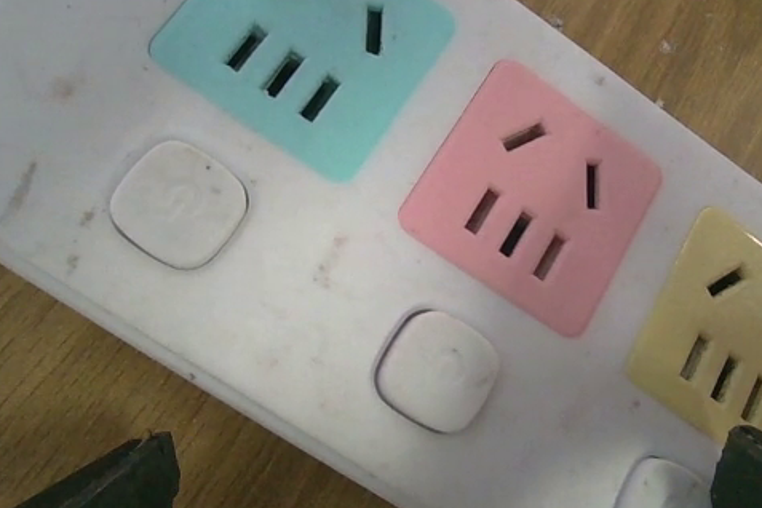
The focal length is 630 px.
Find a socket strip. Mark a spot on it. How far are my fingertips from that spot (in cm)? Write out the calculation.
Where the fingertips would meet: at (438, 475), depth ~ 9.5 cm
Socket strip: at (294, 294), depth ~ 8.5 cm
Ahead = object depth - fingertip depth = 8.5 - 9.5 = -1.0 cm
Right of the fingertips ~ -2.0 cm
Down from the fingertips ~ -2.8 cm
Straight-line distance = sqrt(ahead**2 + right**2 + down**2) = sqrt((-1.0)**2 + (-2.0)**2 + (-2.8)**2) = 3.6 cm
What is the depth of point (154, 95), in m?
0.08
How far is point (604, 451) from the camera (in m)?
0.09
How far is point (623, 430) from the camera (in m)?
0.09
